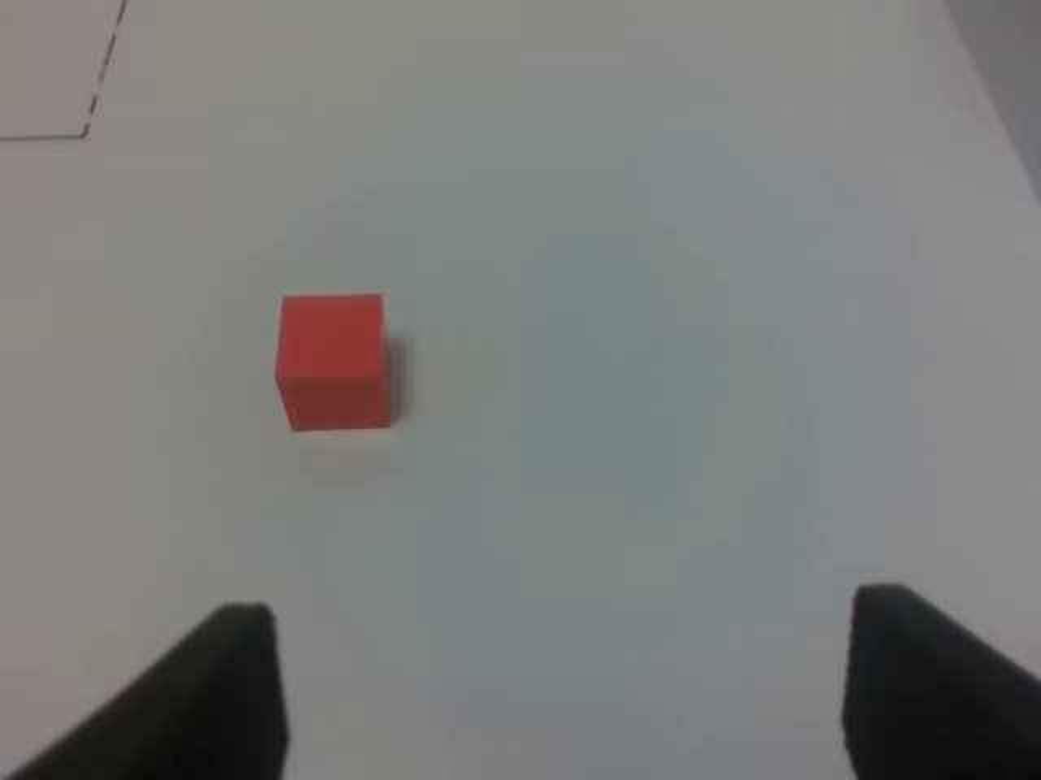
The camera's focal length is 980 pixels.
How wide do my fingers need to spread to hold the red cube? Looks like 0.042 metres.
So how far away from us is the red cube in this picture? Somewhere near 0.380 metres.
